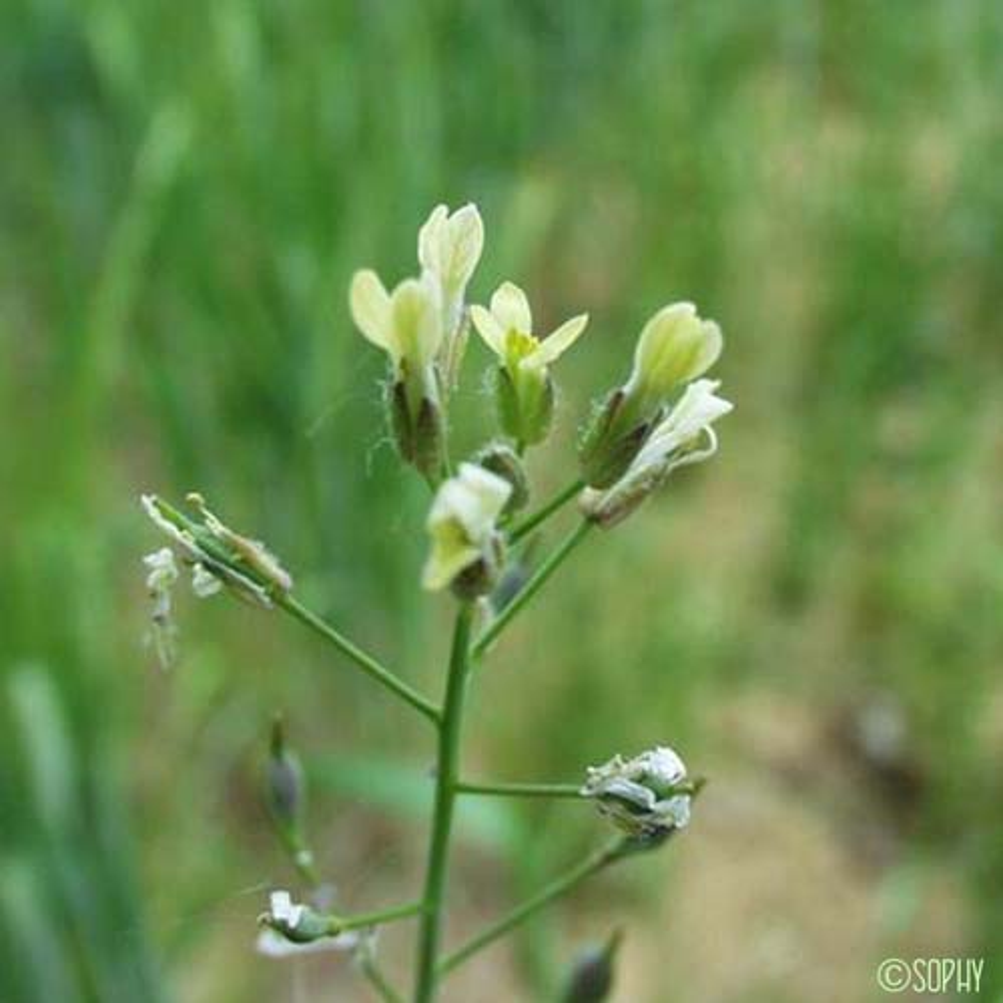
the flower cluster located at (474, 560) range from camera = 0.067 m.
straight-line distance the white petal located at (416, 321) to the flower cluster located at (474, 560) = 0.007 m.
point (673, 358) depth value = 0.072 m.
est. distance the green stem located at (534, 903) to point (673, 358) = 0.020 m.
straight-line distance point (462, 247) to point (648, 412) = 0.007 m.
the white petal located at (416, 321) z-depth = 0.069 m.
